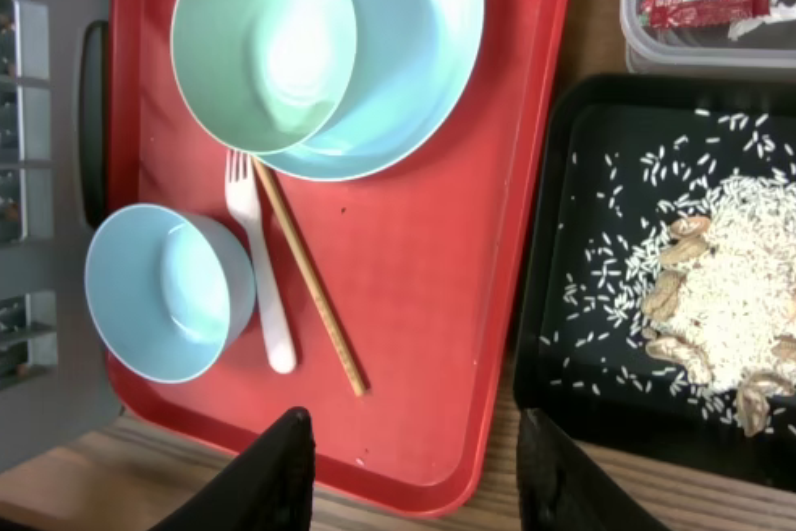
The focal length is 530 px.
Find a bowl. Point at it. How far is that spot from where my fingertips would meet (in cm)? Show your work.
Where the fingertips would meet: at (412, 433), depth ≈ 9.5 cm
Bowl: at (169, 272), depth ≈ 38.8 cm
Forward = object depth - fingertip depth = 38.8 - 9.5 = 29.3 cm
Right of the fingertips ≈ -18.1 cm
Down from the fingertips ≈ -1.1 cm
Straight-line distance = sqrt(forward^2 + right^2 + down^2) = sqrt(29.3^2 + (-18.1)^2 + (-1.1)^2) = 34.5 cm
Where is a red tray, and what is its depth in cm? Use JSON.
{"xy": [413, 232], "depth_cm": 32.7}
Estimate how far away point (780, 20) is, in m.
0.24
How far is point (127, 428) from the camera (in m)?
0.43
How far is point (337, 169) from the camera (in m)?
0.32
